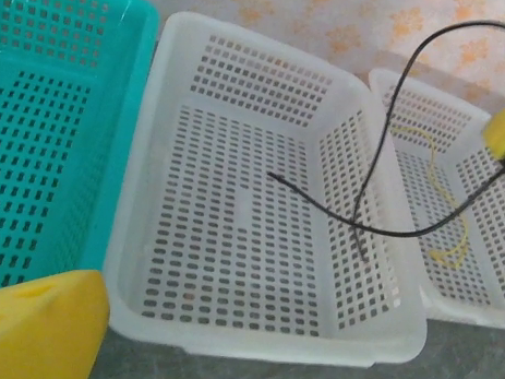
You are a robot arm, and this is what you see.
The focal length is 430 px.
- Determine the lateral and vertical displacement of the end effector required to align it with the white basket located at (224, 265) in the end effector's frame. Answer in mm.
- Left by 88 millimetres and down by 225 millimetres
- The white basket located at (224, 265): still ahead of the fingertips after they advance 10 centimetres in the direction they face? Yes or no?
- Yes
